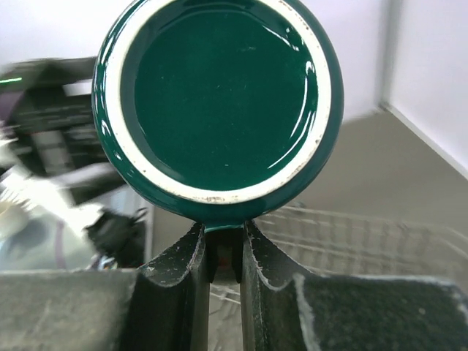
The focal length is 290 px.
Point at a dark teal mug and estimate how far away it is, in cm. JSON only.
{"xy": [218, 94], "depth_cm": 9.8}
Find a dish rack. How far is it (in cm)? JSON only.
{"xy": [330, 243], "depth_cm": 56.6}
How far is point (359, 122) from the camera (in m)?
0.796
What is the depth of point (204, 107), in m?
0.098
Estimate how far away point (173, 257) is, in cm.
8.7
